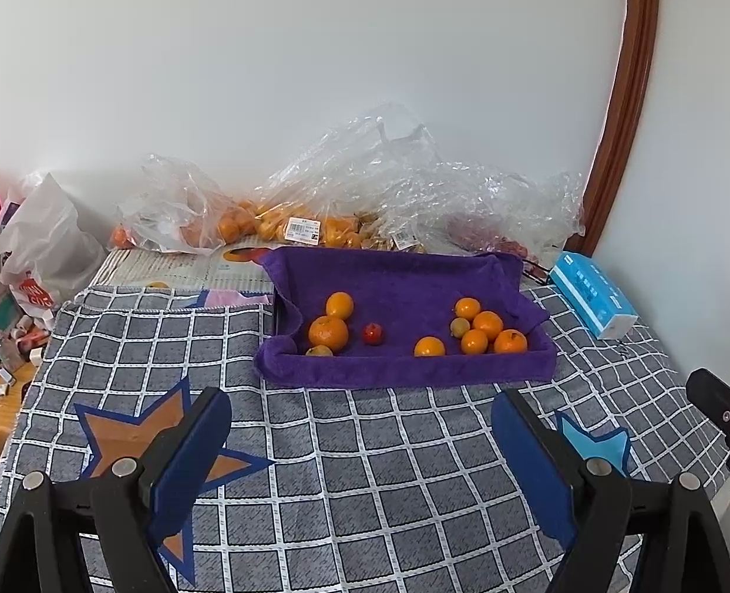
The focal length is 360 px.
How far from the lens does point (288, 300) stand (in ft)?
1.31

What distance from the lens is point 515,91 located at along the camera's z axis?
553 mm

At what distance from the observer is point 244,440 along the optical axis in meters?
0.28

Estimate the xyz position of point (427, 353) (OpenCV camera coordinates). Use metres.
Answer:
(0.066, 0.059, 0.371)

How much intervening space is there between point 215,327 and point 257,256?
0.16 meters

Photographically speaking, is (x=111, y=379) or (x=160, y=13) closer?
(x=111, y=379)

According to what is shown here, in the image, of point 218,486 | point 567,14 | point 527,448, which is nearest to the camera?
point 527,448

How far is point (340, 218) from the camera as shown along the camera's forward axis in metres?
0.56

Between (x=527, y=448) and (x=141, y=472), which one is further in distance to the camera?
(x=527, y=448)

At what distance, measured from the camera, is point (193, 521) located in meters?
0.21

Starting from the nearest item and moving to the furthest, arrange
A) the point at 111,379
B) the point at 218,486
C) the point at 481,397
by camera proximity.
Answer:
the point at 218,486, the point at 111,379, the point at 481,397

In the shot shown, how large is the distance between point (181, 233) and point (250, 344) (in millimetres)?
208

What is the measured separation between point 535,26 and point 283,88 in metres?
0.48

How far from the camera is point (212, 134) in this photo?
516 mm

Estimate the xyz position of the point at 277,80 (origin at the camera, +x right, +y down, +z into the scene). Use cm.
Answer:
(-13.8, -34.2, 48.7)

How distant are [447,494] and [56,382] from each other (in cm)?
39.5

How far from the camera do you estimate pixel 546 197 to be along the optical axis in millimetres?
614

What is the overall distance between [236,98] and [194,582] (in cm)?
61.3

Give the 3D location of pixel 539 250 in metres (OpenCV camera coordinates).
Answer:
(0.337, -0.087, 0.640)

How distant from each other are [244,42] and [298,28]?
87 millimetres

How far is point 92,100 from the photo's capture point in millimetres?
420

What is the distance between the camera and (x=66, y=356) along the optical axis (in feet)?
0.96

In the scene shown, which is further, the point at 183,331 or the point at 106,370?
the point at 183,331
